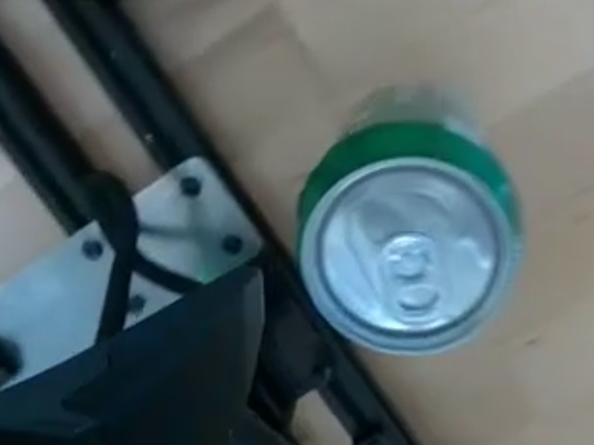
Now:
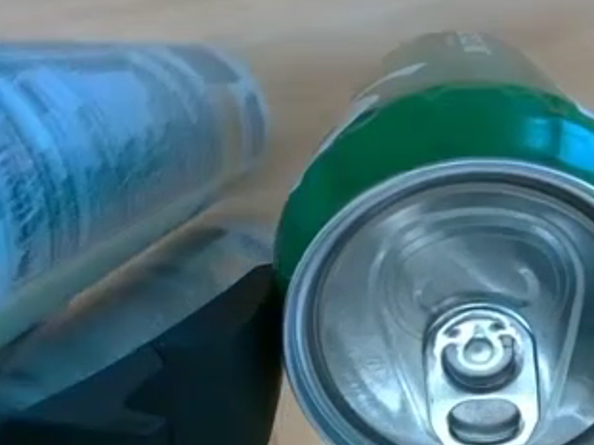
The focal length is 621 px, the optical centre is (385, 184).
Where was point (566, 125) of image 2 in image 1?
moved
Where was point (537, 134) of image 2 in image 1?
moved
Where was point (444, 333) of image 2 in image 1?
moved
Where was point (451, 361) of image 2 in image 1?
moved
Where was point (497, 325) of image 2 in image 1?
moved
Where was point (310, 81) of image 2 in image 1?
out of view
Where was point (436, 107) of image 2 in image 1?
moved
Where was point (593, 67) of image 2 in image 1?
out of view
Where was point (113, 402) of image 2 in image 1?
on the gripper
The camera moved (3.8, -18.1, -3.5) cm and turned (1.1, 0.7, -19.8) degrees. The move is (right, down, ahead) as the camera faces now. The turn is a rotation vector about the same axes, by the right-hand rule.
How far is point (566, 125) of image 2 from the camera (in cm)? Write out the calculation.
In image 1: it moved, so can't triangulate
Depth by eye ≈ 8.2 cm
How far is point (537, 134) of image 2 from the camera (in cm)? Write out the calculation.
In image 1: it moved, so can't triangulate
Depth by eye ≈ 8.0 cm
